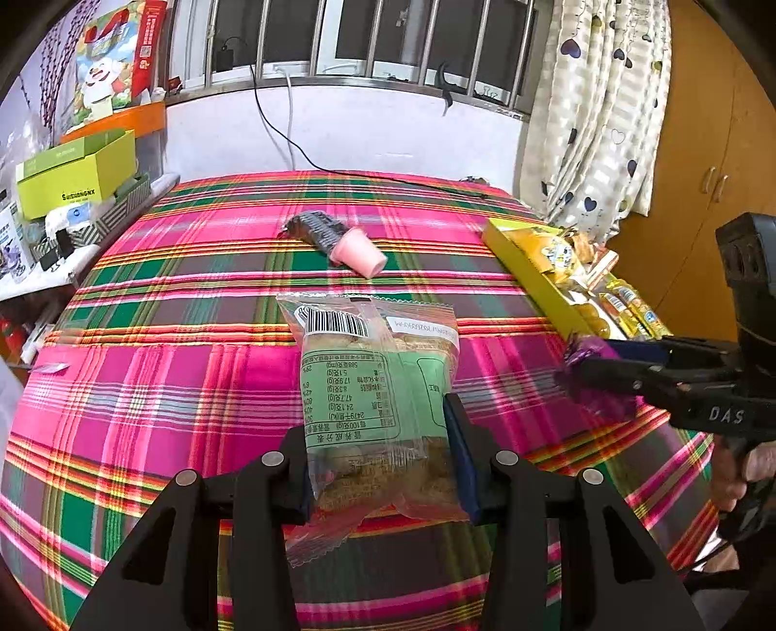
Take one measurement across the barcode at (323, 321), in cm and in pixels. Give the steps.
Real size ≈ 2.4 cm
Edge pixels: (300, 320), (366, 323)
Apparent size = sqrt((366 - 300)^2 + (323 - 320)^2) = 66 px
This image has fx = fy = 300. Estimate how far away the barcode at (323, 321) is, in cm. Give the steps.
Depth = focal length * real size / apparent size = 300 * 2.4 / 66 = 10.9 cm
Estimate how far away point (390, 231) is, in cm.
36.7
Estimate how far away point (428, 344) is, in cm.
11.8
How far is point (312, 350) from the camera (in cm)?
9.6
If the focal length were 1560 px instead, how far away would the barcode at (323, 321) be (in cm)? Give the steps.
Depth = focal length * real size / apparent size = 1560 * 2.4 / 66 = 56.7 cm
